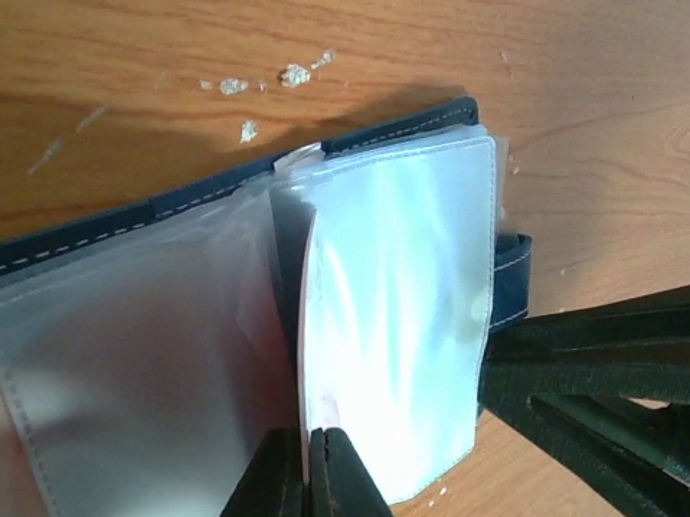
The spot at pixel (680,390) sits 0.14 m from the camera.
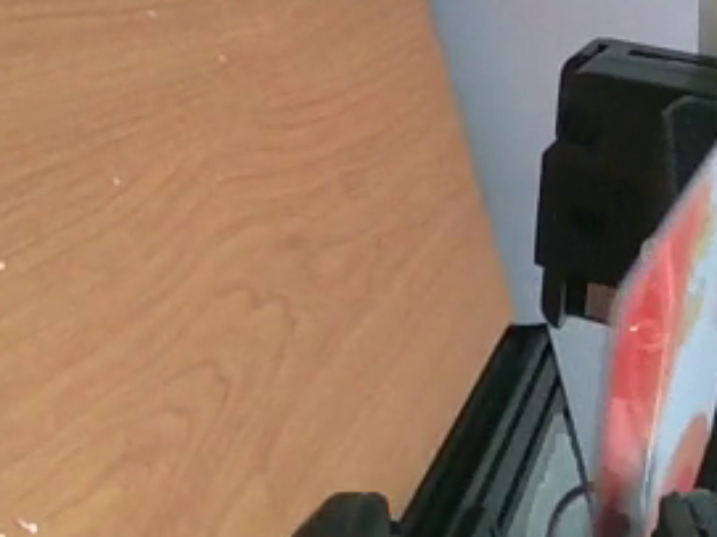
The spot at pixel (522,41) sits 0.73 m from the camera.
